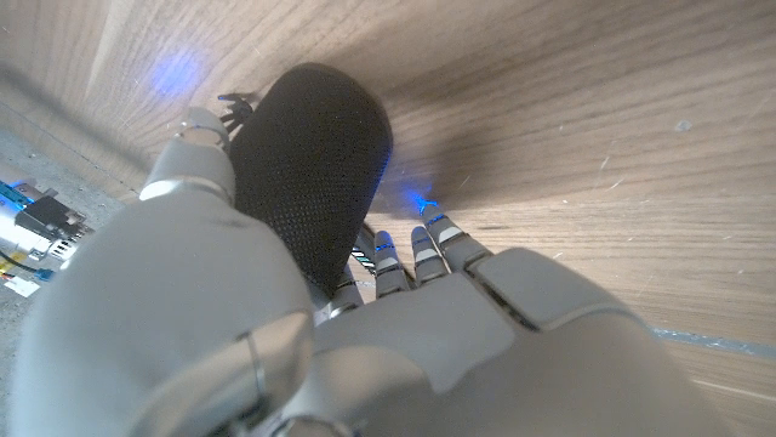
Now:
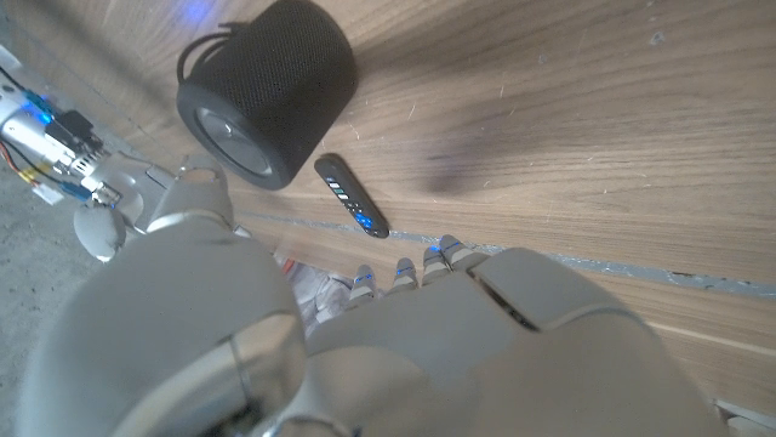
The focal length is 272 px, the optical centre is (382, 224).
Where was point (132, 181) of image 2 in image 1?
hidden
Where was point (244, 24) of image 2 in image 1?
[253, 95]
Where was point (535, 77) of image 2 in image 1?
[662, 147]
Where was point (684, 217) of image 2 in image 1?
out of view
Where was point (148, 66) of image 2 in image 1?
[137, 135]
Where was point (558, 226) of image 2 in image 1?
[653, 300]
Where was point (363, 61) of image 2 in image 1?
[402, 129]
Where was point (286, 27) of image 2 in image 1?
[310, 105]
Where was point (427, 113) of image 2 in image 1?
[486, 184]
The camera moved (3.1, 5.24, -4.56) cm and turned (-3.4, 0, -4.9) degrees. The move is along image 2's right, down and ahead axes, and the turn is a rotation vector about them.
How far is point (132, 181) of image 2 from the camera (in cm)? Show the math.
Same point in image 1: hidden, so can't triangulate
Depth by eye ≈ 35.7 cm
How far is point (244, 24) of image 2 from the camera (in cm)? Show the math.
Same point in image 1: (253, 95)
Lens distortion: small, but non-square pixels can throw off triangulation
Depth by eye ≈ 22.6 cm
